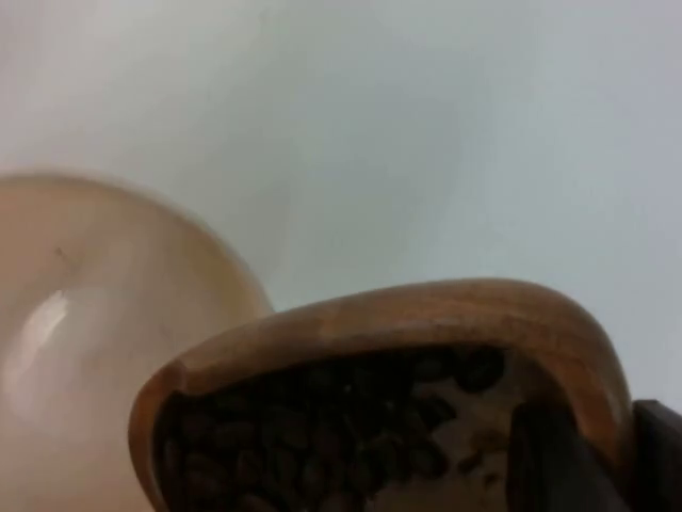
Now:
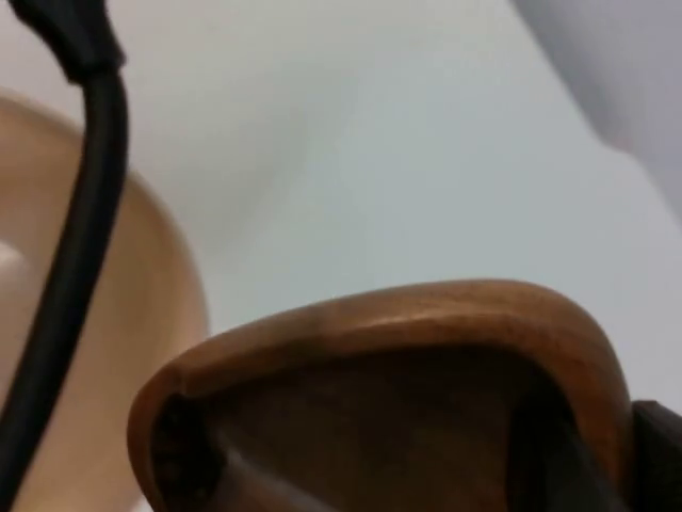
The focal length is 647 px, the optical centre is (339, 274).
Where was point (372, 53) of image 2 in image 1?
out of view
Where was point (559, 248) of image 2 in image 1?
out of view
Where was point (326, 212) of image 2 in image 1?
[421, 157]
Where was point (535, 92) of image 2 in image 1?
out of view
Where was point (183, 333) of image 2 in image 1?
hidden
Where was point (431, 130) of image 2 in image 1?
[519, 28]
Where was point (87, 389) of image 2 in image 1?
hidden
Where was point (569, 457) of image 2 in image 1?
on the gripper
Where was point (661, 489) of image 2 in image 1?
on the gripper
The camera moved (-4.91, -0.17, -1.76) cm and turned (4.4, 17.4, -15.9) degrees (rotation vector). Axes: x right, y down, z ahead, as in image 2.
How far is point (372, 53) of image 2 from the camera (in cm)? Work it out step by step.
Match in image 1: out of view, so can't triangulate
Depth ≈ 45.1 cm
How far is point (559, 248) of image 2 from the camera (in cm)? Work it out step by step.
Match in image 1: out of view, so can't triangulate
Depth ≈ 54.1 cm
